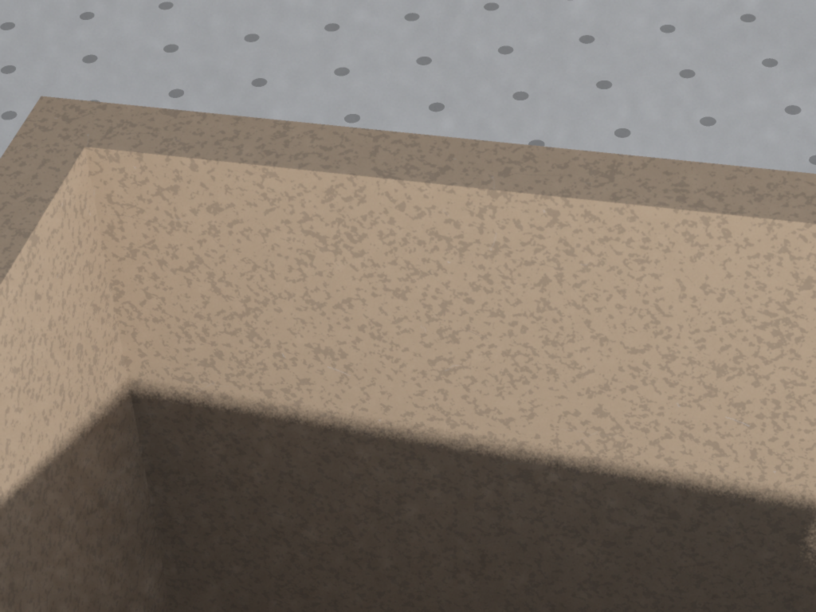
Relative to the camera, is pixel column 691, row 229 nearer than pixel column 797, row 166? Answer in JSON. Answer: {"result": true}
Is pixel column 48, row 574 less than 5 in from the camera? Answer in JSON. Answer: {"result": false}
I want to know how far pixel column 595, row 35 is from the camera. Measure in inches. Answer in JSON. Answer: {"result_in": 25.0}
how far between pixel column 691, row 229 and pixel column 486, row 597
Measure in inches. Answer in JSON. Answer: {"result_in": 3.2}
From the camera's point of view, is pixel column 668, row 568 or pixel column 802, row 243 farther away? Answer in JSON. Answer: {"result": "pixel column 668, row 568"}
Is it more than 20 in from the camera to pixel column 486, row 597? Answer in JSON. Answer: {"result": false}
